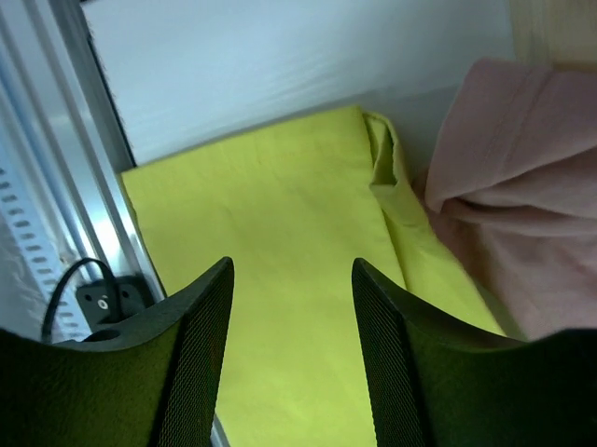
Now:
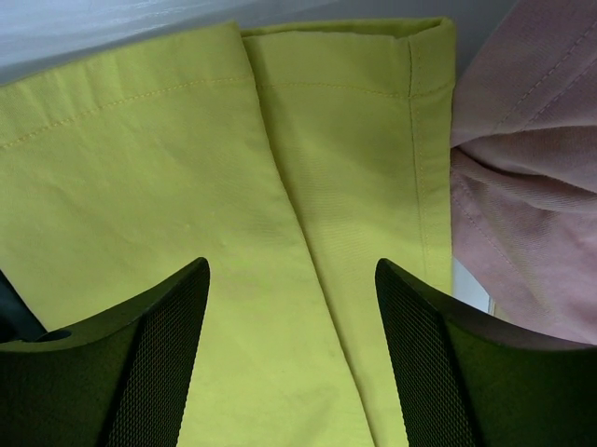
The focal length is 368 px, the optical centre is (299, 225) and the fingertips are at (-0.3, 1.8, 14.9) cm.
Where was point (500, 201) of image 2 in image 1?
[495, 235]
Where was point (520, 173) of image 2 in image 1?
[507, 207]
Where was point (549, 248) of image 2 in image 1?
[551, 273]
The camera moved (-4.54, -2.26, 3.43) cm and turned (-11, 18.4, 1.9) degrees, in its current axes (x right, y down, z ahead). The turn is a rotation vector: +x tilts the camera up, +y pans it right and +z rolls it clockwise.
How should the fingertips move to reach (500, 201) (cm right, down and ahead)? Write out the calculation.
In image 1: (495, 235)
Lens distortion: small
Corrected for the turn = (495, 235) rotated by (11, -18.4, -1.9) degrees = (362, 162)
Disparity in x = 362 - 500 = -138 px
Pixels from centre = 362 - 299 = 63 px
Depth = (focal length · move right - pixels from centre · move ahead) / disparity = (368 · (-4.54) - 63 · 3.43) / (-138) = (-1670.72 - 216.09) / (-138) = -1886.81 / (-138) = 13.7 cm
Right of the camera = (x - centre x) · depth / focal length = (500 - 299) · 13.7 / 368 = 7.5 cm
Down from the camera = (y - centre y) · depth / focal length = (201 - 225) · 13.7 / 368 = -0.9 cm
Offset = (right, down, depth) - fingertips = (7.5, -0.9, 13.7) - (-0.3, 1.8, 14.9) = (7.8, -2.7, -1.2) cm
Would closing now pinch that exact spot? no
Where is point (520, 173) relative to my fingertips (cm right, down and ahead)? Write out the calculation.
In image 1: (507, 207)
Lens distortion: small
Corrected for the turn = (507, 207) rotated by (11, -18.4, -1.9) degrees = (373, 136)
Disparity in x = 373 - 520 = -147 px
Pixels from centre = 373 - 299 = 74 px
Depth = (focal length · move right - pixels from centre · move ahead) / disparity = (368 · (-4.54) - 74 · 3.43) / (-147) = (-1670.72 - 253.82) / (-147) = -1924.54 / (-147) = 13.1 cm
Right of the camera = (x - centre x) · depth / focal length = (520 - 299) · 13.1 / 368 = 7.9 cm
Down from the camera = (y - centre y) · depth / focal length = (173 - 225) · 13.1 / 368 = -1.9 cm
Offset = (right, down, depth) - fingertips = (7.9, -1.9, 13.1) - (-0.3, 1.8, 14.9) = (8.2, -3.7, -1.8) cm
Would closing now pinch that exact spot? no
